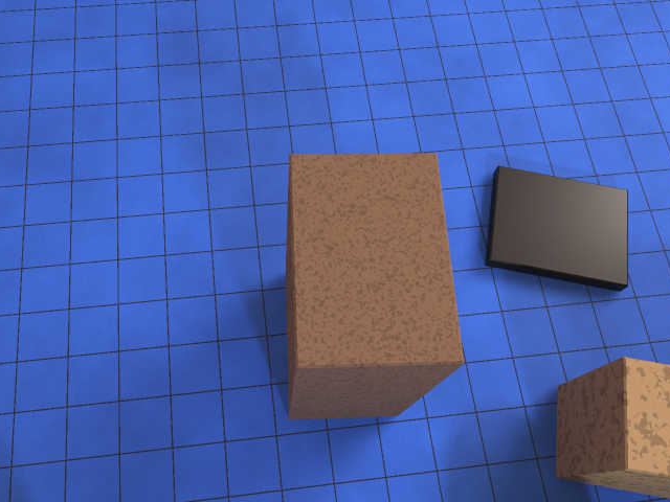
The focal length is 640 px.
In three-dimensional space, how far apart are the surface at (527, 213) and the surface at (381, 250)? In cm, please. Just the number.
17.1

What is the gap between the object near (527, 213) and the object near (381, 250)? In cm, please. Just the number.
5.6

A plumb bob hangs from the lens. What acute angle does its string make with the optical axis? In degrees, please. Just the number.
23

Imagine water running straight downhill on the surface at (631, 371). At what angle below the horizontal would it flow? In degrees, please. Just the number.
1

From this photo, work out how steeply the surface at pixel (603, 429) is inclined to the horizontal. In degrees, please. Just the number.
90

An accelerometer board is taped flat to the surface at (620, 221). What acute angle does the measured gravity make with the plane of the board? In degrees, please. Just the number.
90

